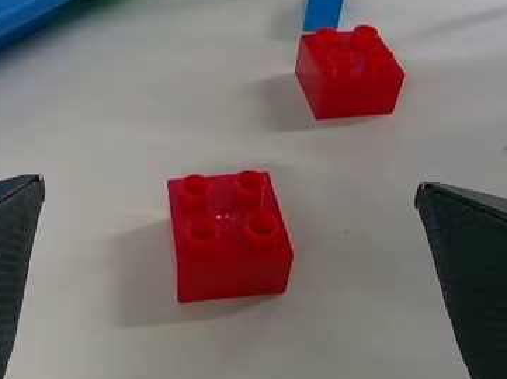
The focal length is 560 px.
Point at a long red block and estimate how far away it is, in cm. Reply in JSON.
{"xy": [231, 239], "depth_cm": 15.5}
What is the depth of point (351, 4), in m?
0.270
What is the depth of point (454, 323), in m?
0.091
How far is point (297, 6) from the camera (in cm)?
27.1
